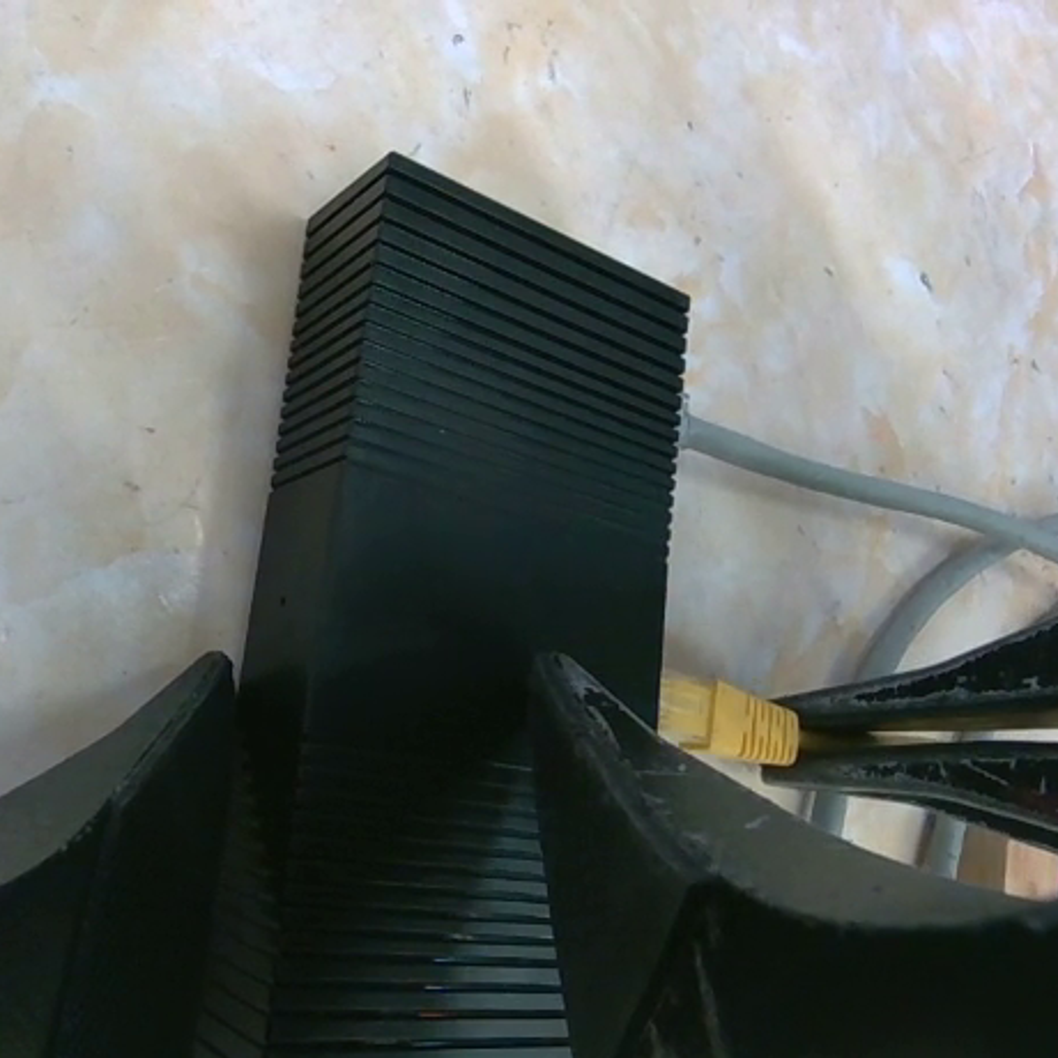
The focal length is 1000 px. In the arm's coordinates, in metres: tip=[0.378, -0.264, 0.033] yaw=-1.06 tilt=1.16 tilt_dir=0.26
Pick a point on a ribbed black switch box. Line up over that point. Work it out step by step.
Ribbed black switch box: at (463, 553)
Going straight down, the gripper lands at: (381, 681)
Gap right in the picture ≈ 0.009 m
Gap up in the picture ≈ 0.018 m
Picture right, in the arm's axes = (cos(yaw), sin(yaw)) = (cos(-1.06), sin(-1.06)) = (0.489, -0.872)
Picture up, in the arm's axes = (-sin(yaw), cos(yaw)) = (0.872, 0.489)
Move = gap right × picture right + gap up × picture up = 0.009 × (0.489, -0.872) + 0.018 × (0.872, 0.489) = (0.020, 0.001) m
Goal = tip + move = (0.378, -0.264) + (0.020, 0.001) = (0.398, -0.263) m
Distance to move = √(0.020² + 0.001²) = 0.02002 m
Lined up before moving (within 0.02 m)? 0.02002 ≥ 0.02, so no
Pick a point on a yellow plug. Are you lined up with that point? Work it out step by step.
Yellow plug: at (714, 718)
Going straight down, the gripper lands at: (381, 681)
Gap right in the picture ≈ 0.072 m
Gap up in the picture ≈ -0.004 m
Picture right, in the arm's axes = (cos(yaw), sin(yaw)) = (cos(-1.06), sin(-1.06)) = (0.489, -0.872)
Picture up, in the arm's axes = (-sin(yaw), cos(yaw)) = (0.872, 0.489)
Move = gap right × picture right + gap up × picture up = 0.072 × (0.489, -0.872) + (-0.004) × (0.872, 0.489) = (0.032, -0.065) m
Goal = tip + move = (0.378, -0.264) + (0.032, -0.065) = (0.410, -0.329) m
Distance to move = √(0.032² + (-0.065)²) = 0.072 m
Lined up (within 0.02 m)? 0.072 ≥ 0.02, so no
